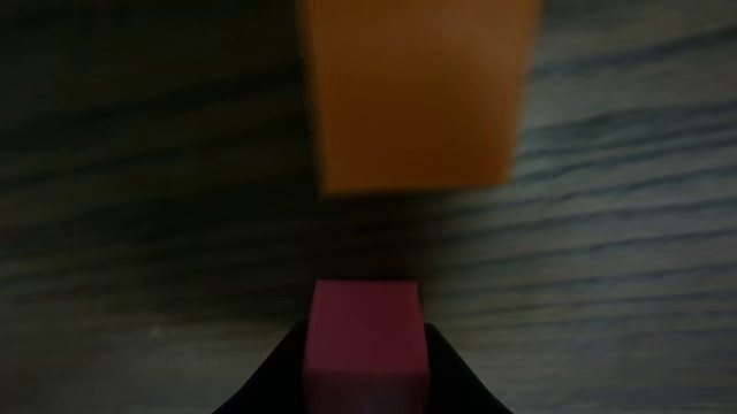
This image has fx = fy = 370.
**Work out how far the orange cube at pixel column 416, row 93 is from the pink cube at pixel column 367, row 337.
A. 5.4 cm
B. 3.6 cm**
A

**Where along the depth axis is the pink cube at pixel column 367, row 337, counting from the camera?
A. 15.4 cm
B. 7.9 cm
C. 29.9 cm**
B

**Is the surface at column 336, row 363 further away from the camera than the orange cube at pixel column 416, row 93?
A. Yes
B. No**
A

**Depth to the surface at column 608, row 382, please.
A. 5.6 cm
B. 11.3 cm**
B

